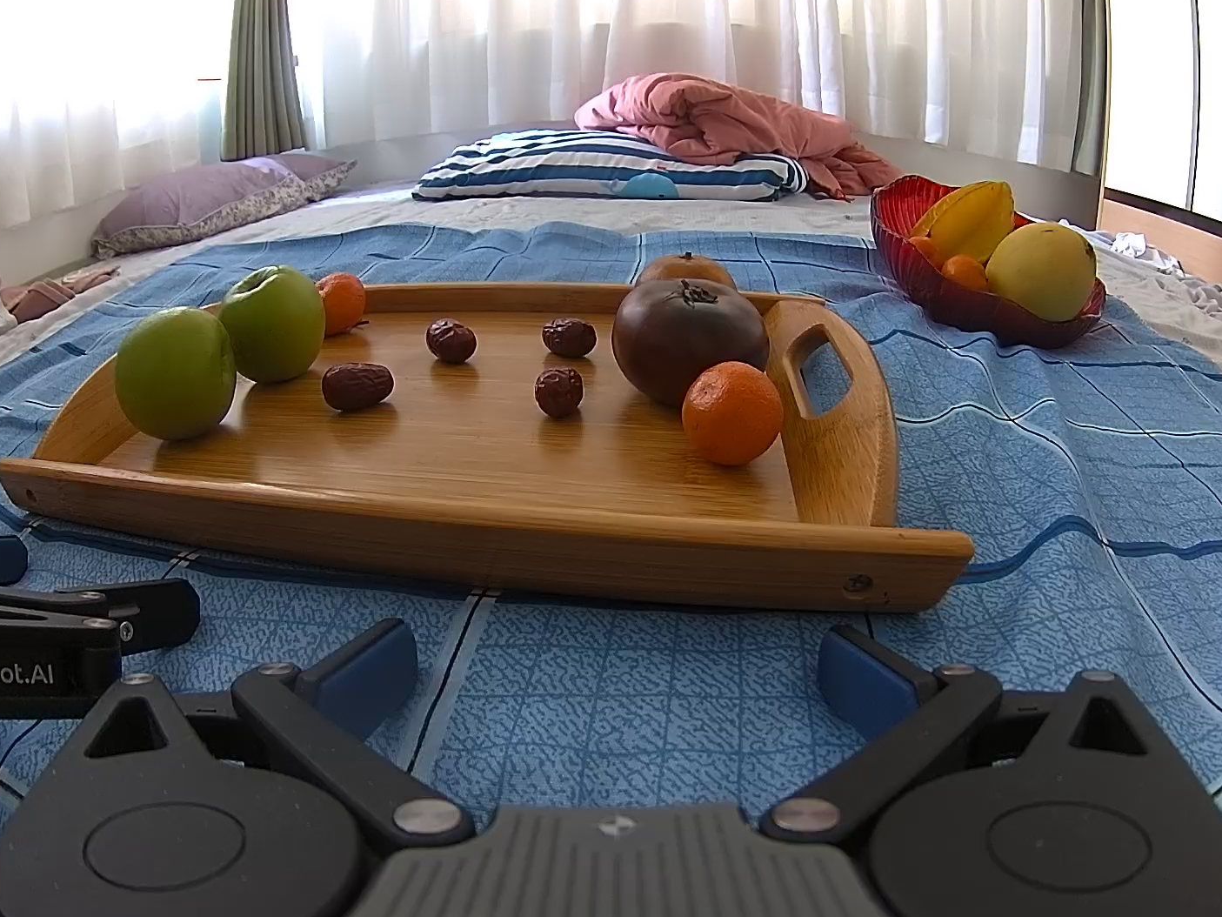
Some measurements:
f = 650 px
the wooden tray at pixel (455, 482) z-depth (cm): 22.0
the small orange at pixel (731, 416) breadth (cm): 3.3
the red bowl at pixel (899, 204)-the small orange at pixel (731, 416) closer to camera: small orange
